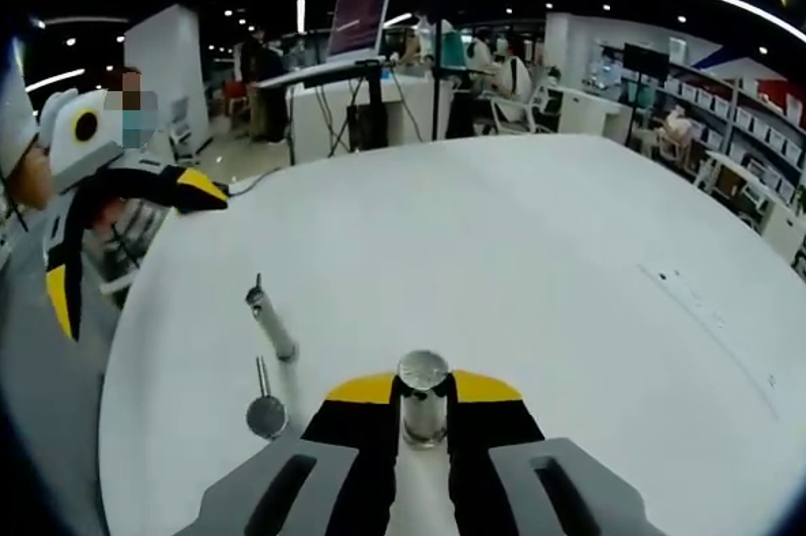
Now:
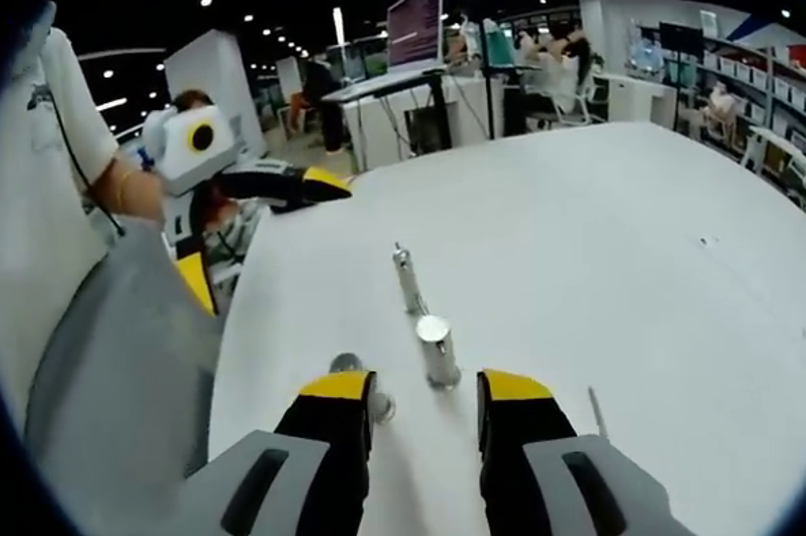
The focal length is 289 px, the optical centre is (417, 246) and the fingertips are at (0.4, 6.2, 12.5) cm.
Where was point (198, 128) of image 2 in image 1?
[81, 116]
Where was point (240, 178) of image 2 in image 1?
[123, 175]
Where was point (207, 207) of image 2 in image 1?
[94, 206]
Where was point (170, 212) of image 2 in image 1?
[52, 213]
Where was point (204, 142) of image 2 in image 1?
[88, 132]
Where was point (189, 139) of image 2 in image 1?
[73, 128]
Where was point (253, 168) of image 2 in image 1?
[136, 164]
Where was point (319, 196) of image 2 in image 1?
[193, 203]
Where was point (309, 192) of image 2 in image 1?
[184, 197]
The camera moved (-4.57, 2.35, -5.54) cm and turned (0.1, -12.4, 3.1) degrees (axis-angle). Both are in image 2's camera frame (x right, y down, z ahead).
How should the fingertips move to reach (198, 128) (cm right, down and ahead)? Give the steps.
In image 1: (81, 116)
Lens distortion: too large to triangulate
Estimated depth ≈ 18.0 cm
Right of the camera ≈ -18.9 cm
Down from the camera ≈ -10.2 cm
Offset = (right, down, depth) - fingertips = (-18.9, -10.2, 18.0) - (0.4, 6.2, 12.5) = (-19.3, -16.4, 5.5) cm
Between the fingers? no
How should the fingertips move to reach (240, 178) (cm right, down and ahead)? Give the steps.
In image 1: (123, 175)
Lens distortion: too large to triangulate
Estimated depth ≈ 23.7 cm
Right of the camera ≈ -17.2 cm
Down from the camera ≈ -6.5 cm
Offset = (right, down, depth) - fingertips = (-17.2, -6.5, 23.7) - (0.4, 6.2, 12.5) = (-17.6, -12.7, 11.2) cm
Between the fingers? no
